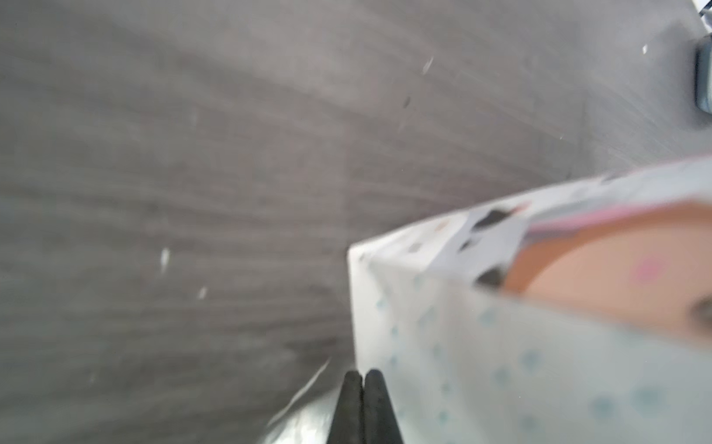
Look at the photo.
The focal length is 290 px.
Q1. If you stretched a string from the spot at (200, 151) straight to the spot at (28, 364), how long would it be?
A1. 5.6 cm.

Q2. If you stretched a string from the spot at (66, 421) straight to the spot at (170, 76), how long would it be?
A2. 7.9 cm.

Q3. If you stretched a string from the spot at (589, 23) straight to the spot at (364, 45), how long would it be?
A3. 19.0 cm.

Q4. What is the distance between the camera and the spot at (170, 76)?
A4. 7.5 cm.

